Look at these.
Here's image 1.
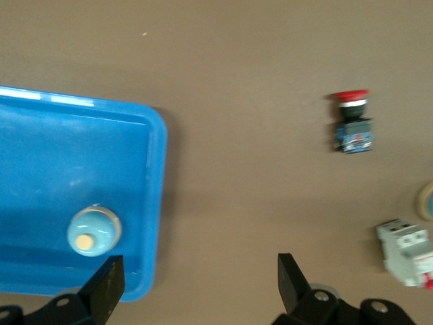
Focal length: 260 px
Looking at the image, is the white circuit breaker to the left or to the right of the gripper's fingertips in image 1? right
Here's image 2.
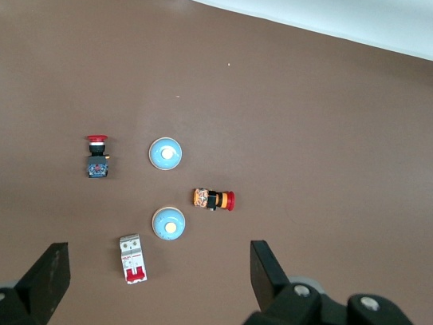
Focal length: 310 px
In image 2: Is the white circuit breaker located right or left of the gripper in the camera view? left
